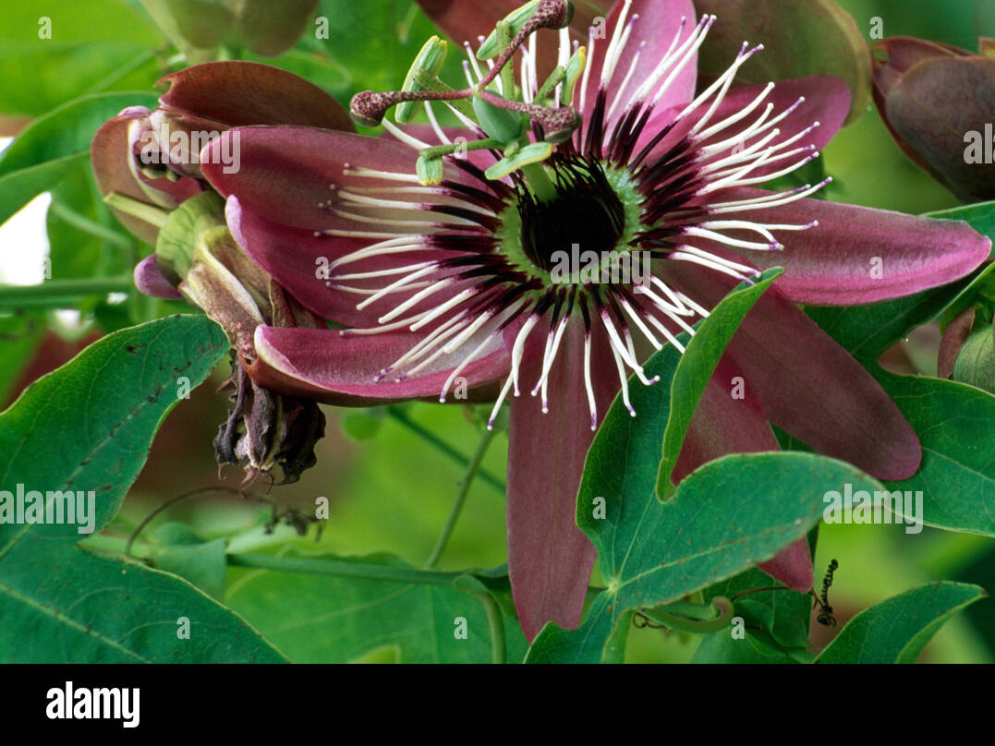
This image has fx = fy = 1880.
1. depth of the dark purple ring at flower center
In cm, please.
Looks like 26.0cm.
2. Given the green lobed leaf at (688, 520) and the surface at (690, 164), return the one farther from the camera.
It would be the surface at (690, 164).
3. How far from the camera would you say the passion flower is? In cm, please.
Its depth is about 26.1cm.
4. What is the range offset of the surface at (18, 78) behind the surface at (913, 273)? In cm, please.
Approximately 6.4cm.
